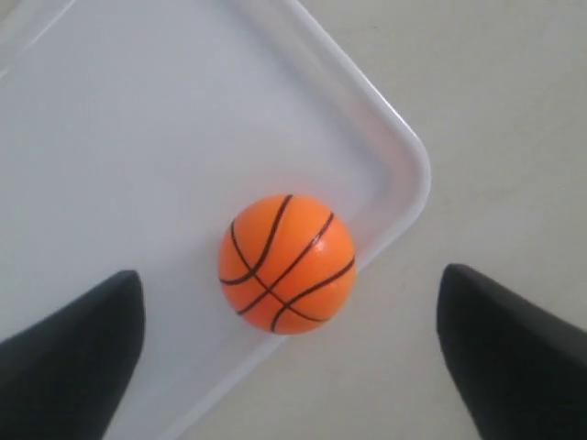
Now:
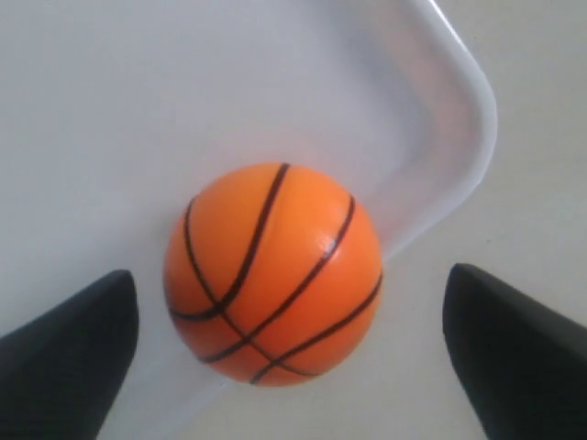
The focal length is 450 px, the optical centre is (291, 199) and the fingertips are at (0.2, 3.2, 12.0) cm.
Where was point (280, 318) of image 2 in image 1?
[289, 275]
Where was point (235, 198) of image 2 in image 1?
[260, 212]
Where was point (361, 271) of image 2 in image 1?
[339, 251]
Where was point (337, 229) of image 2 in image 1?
[322, 226]
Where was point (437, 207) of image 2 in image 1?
[397, 226]
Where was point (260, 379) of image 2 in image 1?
[276, 321]
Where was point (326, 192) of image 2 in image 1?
[315, 208]
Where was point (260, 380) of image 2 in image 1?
[278, 323]
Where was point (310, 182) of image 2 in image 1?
[305, 203]
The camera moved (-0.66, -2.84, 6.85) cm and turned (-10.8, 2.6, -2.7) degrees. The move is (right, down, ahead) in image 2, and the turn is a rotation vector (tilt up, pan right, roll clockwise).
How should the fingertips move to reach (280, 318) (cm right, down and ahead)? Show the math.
Same point in image 1: (289, 275)
Lens distortion: small
Without the rotation = (289, 275) rotated by (10.8, -2.6, 2.7) degrees = (267, 189)
Parallax in y = 189 - 318 = -129 px
Pixels from centre = 189 - 199 = -10 px
Depth = (focal length · move down - pixels from centre · move ahead) / parallax = (450 · (-2.84) - (-10) · 6.85) / (-129) = (-1278 - (-68.5)) / (-129) = -1209.5 / (-129) = 9.4 cm
Right of the camera = (x - centre x) · depth / focal length = (280 - 291) · 9.4 / 450 = -0.2 cm
Down from the camera = (y - centre y) · depth / focal length = (318 - 199) · 9.4 / 450 = 2.5 cm
Offset = (right, down, depth) - fingertips = (-0.2, 2.5, 9.4) - (0.2, 3.2, 12.0) = (-0.4, -0.7, -2.6) cm
Would closing now pinch that exact spot? maybe
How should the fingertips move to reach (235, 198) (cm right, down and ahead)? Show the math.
Same point in image 1: (260, 212)
Lens distortion: small
Without the rotation = (260, 212) rotated by (10.8, -2.6, 2.7) degrees = (240, 124)
Parallax in y = 124 - 198 = -74 px
Pixels from centre = 124 - 199 = -75 px
Depth = (focal length · move down - pixels from centre · move ahead) / parallax = (450 · (-2.84) - (-75) · 6.85) / (-74) = (-1278 - (-513.75)) / (-74) = -764.25 / (-74) = 10.3 cm
Right of the camera = (x - centre x) · depth / focal length = (235 - 291) · 10.3 / 450 = -1.3 cm
Down from the camera = (y - centre y) · depth / focal length = (198 - 199) · 10.3 / 450 = 0.0 cm
Offset = (right, down, depth) - fingertips = (-1.3, 0.0, 10.3) - (0.2, 3.2, 12.0) = (-1.5, -3.2, -1.7) cm
Would closing now pinch that exact spot? no
